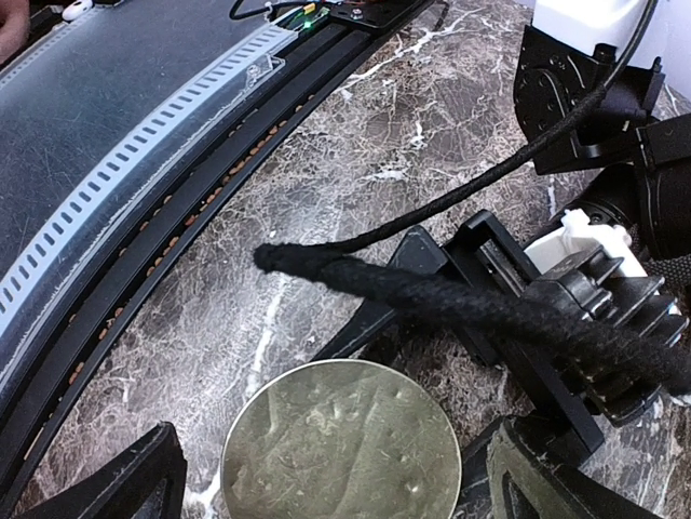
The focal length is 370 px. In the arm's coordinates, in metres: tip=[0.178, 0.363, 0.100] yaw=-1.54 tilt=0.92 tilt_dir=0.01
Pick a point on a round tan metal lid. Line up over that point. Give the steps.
Round tan metal lid: at (339, 438)
Going straight down, the gripper lands at: (335, 446)
Gap right in the picture: about 0.001 m
Gap up in the picture: about 0.003 m
Picture right, in the arm's axes = (cos(yaw), sin(yaw)) = (cos(-1.54), sin(-1.54)) = (0.031, -1.000)
Picture up, in the arm's axes = (-sin(yaw), cos(yaw)) = (1.000, 0.031)
Move = gap right * picture right + gap up * picture up = 0.001 * (0.031, -1.000) + 0.003 * (1.000, 0.031) = (0.003, -0.001) m
Target = tip + move = (0.178, 0.363) + (0.003, -0.001) = (0.181, 0.362) m
Distance to move = sqrt(0.003^2 + (-0.001)^2) = 0.003 m
Already lined up (within 0.02 m)? 0.003 < 0.02, so yes
